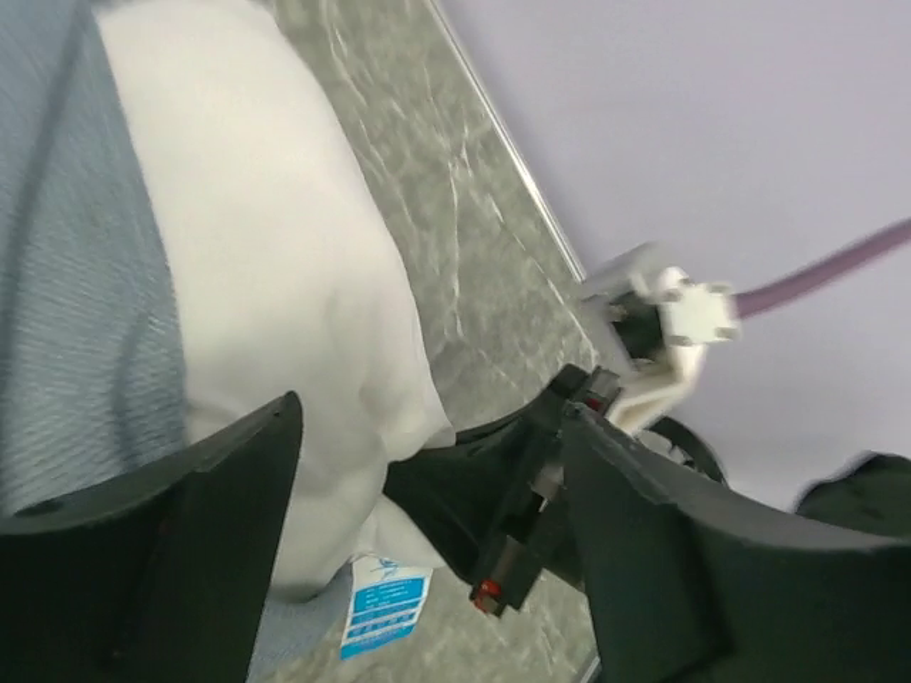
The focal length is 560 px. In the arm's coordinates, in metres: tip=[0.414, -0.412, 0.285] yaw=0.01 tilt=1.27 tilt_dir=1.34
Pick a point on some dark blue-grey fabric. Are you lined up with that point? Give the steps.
Dark blue-grey fabric: pixel (90, 330)
Where the gripper would land if lowered straight down: (192, 472)
Error right in the image ~ -0.078 m
Error up in the image ~ 0.025 m
Image right, in the arm's axes = (cos(yaw), sin(yaw)) = (cos(0.01), sin(0.01)) = (1.000, 0.010)
Image up, in the arm's axes = (-sin(yaw), cos(yaw)) = (-0.010, 1.000)
Move = error right * image right + error up * image up = -0.078 * (1.000, 0.010) + 0.025 * (-0.010, 1.000) = (-0.078, 0.024) m
Target = tip + move = (0.414, -0.412) + (-0.078, 0.024) = (0.336, -0.388) m
Length of the move = sqrt((-0.078)**2 + 0.024**2) = 0.082 m
Lined up (within 0.02 m)? 0.082 >= 0.02, so no
